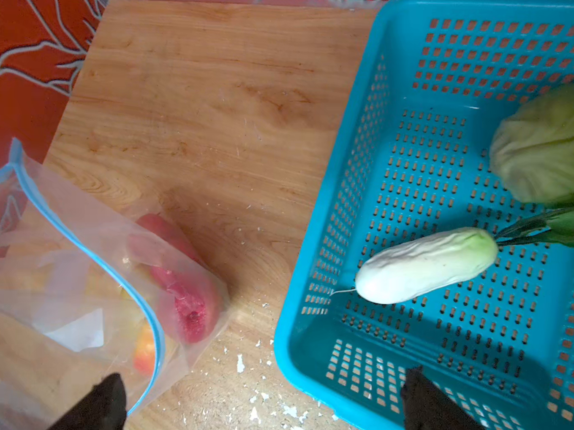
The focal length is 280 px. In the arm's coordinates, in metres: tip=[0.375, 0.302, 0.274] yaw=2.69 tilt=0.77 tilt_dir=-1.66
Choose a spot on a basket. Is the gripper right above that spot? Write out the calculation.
Basket: at (548, 342)
Going straight down, the gripper lands at: (330, 323)
Offset right in the picture ≈ 0.199 m
Offset up in the picture ≈ -0.012 m
Picture right, in the arm's axes = (cos(yaw), sin(yaw)) = (cos(2.69), sin(2.69)) = (-0.900, 0.436)
Picture up, in the arm's axes = (-sin(yaw), cos(yaw)) = (-0.436, -0.900)
Move = offset right × picture right + offset up × picture up = 0.199 × (-0.900, 0.436) + (-0.012) × (-0.436, -0.900) = (-0.174, 0.098) m
New position = tip + move = (0.375, 0.302) + (-0.174, 0.098) = (0.201, 0.400) m
Length of the move = √((-0.174)² + 0.098²) = 0.200 m
Lined up (within 0.02 m)? 0.200 ≥ 0.02, so no
